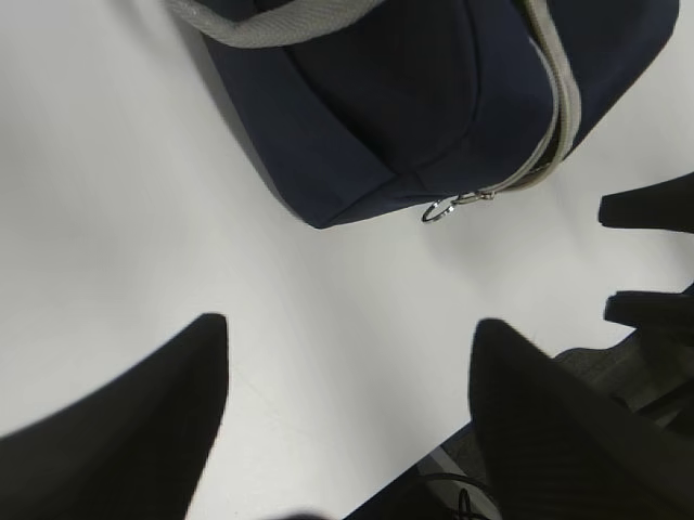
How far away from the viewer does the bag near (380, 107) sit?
0.223 m
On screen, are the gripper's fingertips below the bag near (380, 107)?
yes
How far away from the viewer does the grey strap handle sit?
0.215 m
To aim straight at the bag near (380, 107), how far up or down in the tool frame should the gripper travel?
up by 0.048 m
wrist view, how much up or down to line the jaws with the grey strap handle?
up by 0.082 m
